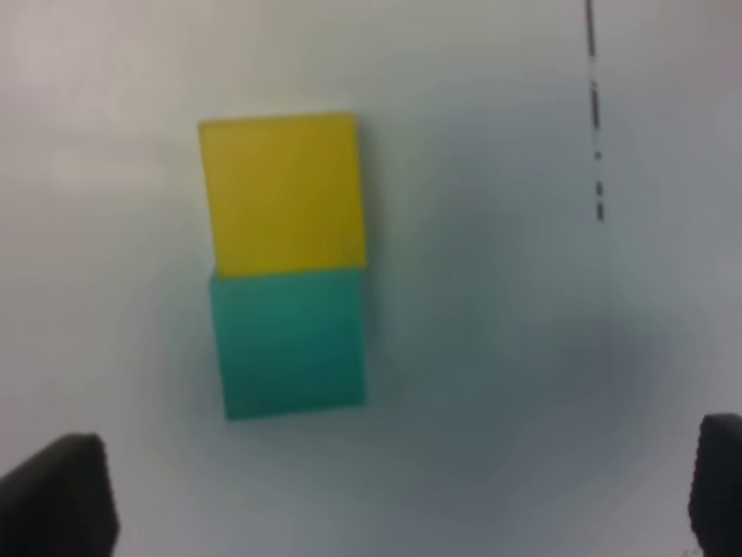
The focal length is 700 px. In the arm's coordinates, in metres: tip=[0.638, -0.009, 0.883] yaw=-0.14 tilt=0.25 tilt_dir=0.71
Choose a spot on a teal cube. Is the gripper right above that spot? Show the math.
Teal cube: at (290, 330)
Where the gripper would land: (324, 322)
Offset right in the picture ≈ -0.010 m
Offset up in the picture ≈ -0.002 m
Picture right, in the arm's axes = (cos(yaw), sin(yaw)) = (cos(-0.14), sin(-0.14)) = (0.990, -0.140)
Picture up, in the arm's axes = (-sin(yaw), cos(yaw)) = (0.140, 0.990)
Move = offset right × picture right + offset up × picture up = -0.010 × (0.990, -0.140) + (-0.002) × (0.140, 0.990) = (-0.010, -0.001) m
Target = tip + move = (0.638, -0.009) + (-0.010, -0.001) = (0.628, -0.010) m
Length of the move = √((-0.010)² + (-0.001)²) = 0.010 m
Lined up (within 0.02 m)? 0.010 < 0.02, so yes
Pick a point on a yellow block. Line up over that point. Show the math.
Yellow block: at (282, 174)
Where the gripper would land: (324, 322)
Offset right in the picture ≈ -0.011 m
Offset up in the picture ≈ 0.042 m
Picture right, in the arm's axes = (cos(yaw), sin(yaw)) = (cos(-0.14), sin(-0.14)) = (0.990, -0.140)
Picture up, in the arm's axes = (-sin(yaw), cos(yaw)) = (0.140, 0.990)
Move = offset right × picture right + offset up × picture up = -0.011 × (0.990, -0.140) + 0.042 × (0.140, 0.990) = (-0.005, 0.043) m
Target = tip + move = (0.638, -0.009) + (-0.005, 0.043) = (0.633, 0.034) m
Length of the move = √((-0.005)² + 0.043²) = 0.043 m
Lined up to begin with (within 0.02 m)? 0.043 ≥ 0.02, so no
